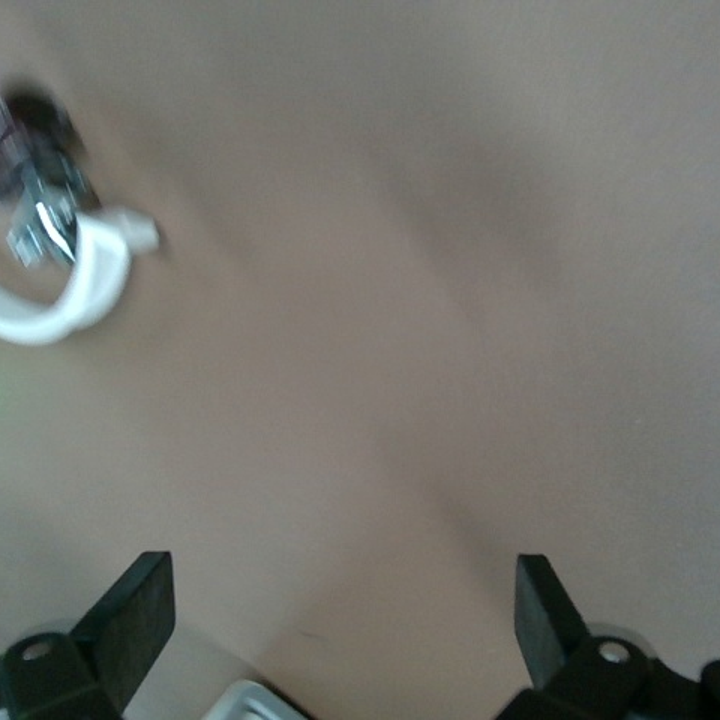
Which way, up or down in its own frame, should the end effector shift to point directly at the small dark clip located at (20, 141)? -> It's up.
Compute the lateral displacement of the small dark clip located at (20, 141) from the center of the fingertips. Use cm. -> 15.4 cm to the left or so.
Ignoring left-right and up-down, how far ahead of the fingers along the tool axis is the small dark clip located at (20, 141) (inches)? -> 4.4 in in the pointing direction.
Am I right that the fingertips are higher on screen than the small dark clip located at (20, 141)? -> No.
